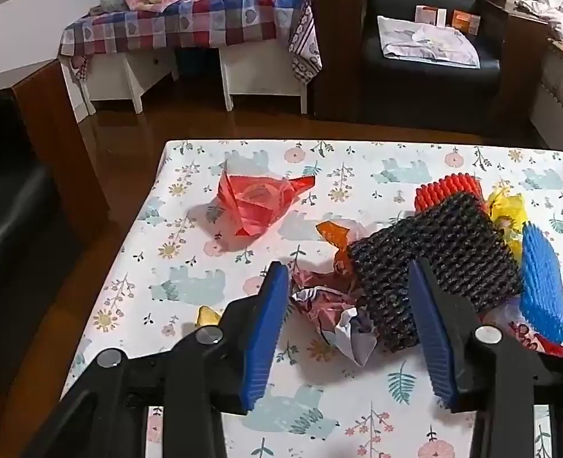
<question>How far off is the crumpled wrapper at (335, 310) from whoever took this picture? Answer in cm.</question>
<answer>Looks like 20.9 centimetres.</answer>
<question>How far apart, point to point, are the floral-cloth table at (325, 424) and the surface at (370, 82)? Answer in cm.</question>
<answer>Close to 122.9 centimetres.</answer>
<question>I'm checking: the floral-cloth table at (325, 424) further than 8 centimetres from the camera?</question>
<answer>yes</answer>
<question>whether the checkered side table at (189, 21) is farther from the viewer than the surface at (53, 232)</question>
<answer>yes</answer>
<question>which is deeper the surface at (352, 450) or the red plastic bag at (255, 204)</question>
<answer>The red plastic bag at (255, 204) is further.</answer>
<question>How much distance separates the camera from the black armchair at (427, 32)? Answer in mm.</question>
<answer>Approximately 1123 millimetres.</answer>
